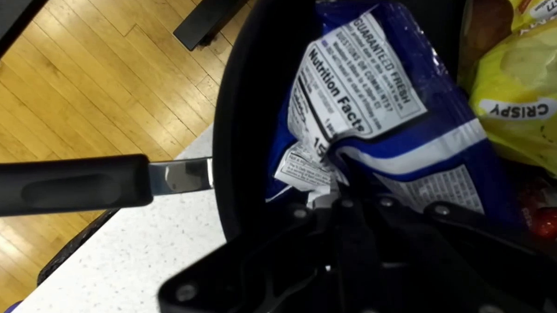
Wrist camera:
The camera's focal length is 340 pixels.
Looking at this photo, what's the depth of the yellow bag marked CRISPY at 529,136 (m)?
0.130 m

Could you figure out which of the spot at pixel 125,194 and the spot at pixel 444,101 is farther away?
The spot at pixel 125,194

The spot at pixel 306,164 or the creased blue snack bag at 380,100: which one is nearer the camera?
The creased blue snack bag at 380,100

How far would I have to move to get from the creased blue snack bag at 380,100 to the yellow bag marked CRISPY at 529,136 in a straight line (m)?
0.060 m

Work out how far the spot at pixel 452,102 is from the camera's viewpoint. Give it in m.
0.126 m

Range to the spot at pixel 288,228 (m)?
0.112 m

